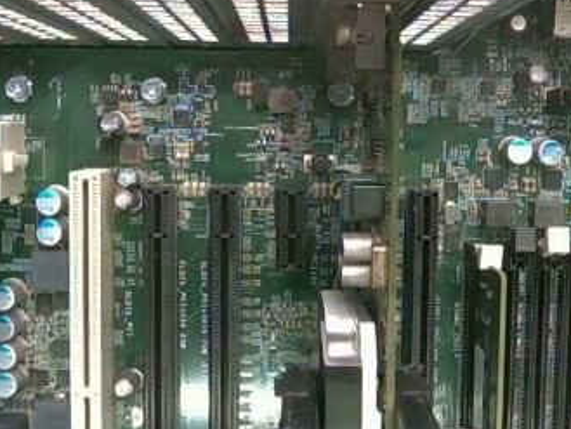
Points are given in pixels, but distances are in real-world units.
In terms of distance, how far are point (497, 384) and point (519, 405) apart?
0.033 metres

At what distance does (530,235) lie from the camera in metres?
0.201

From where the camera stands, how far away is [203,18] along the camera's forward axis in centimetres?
15.6

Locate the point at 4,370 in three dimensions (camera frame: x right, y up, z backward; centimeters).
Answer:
(-8.8, -4.8, -22.0)

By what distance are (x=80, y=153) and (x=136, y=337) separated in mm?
61

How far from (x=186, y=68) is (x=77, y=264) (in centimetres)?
6.9

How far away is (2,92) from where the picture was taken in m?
0.216

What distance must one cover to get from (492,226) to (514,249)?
0.58 inches

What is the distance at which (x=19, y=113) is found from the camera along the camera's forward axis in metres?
0.217

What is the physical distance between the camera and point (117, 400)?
225mm

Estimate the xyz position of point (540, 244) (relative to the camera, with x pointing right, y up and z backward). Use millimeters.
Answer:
(78, -9, -207)

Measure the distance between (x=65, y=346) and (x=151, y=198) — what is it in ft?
0.186

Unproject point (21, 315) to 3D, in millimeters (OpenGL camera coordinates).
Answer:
(-83, -31, -221)

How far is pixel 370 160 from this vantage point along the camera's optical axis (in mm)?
214

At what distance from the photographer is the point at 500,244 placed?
8.57 inches

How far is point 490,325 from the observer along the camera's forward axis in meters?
0.200

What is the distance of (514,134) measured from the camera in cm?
21.5

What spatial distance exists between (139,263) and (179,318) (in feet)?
0.072
